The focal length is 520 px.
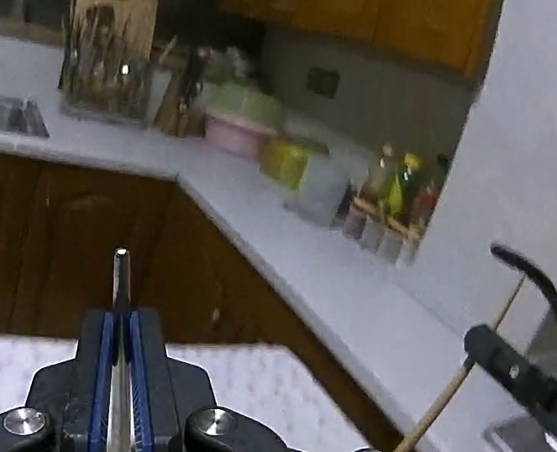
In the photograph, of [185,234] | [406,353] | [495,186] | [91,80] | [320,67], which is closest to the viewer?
[406,353]

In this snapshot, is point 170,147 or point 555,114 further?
point 170,147

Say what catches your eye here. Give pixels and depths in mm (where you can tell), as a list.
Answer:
- utensil rack (111,68): 1495 mm
- L-shaped white counter (224,186): 1377 mm
- metal chopstick (119,446)

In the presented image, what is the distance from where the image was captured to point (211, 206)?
1.188m

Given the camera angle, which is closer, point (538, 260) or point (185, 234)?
point (538, 260)

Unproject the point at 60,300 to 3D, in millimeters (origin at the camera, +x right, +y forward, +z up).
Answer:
(-602, 1358, -217)

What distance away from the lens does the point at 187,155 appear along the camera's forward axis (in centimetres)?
156.7

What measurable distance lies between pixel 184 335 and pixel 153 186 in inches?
16.19

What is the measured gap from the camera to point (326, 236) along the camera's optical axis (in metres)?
1.268

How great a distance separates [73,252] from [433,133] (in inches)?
40.85

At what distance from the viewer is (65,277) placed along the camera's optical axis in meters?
1.335

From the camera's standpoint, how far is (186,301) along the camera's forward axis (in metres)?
1.247

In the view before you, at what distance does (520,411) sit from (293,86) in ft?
4.794

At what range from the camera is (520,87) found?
91.8 cm

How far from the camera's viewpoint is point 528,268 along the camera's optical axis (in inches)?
27.97

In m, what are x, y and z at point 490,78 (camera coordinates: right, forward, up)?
(0.453, 0.977, 0.281)

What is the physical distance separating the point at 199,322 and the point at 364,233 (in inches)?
17.69

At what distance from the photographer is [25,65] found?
1.507 metres
